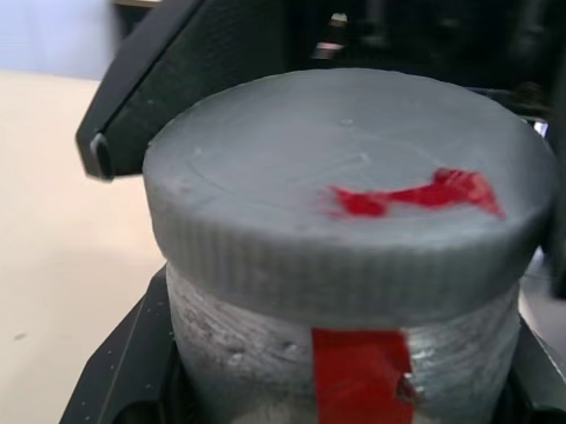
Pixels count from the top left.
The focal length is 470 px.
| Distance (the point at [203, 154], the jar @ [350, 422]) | 4 cm |
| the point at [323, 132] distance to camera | 6 cm |
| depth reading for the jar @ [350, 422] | 6 cm |
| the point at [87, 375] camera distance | 6 cm |
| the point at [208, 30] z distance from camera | 7 cm |
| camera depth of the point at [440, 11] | 10 cm |
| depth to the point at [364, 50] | 11 cm |
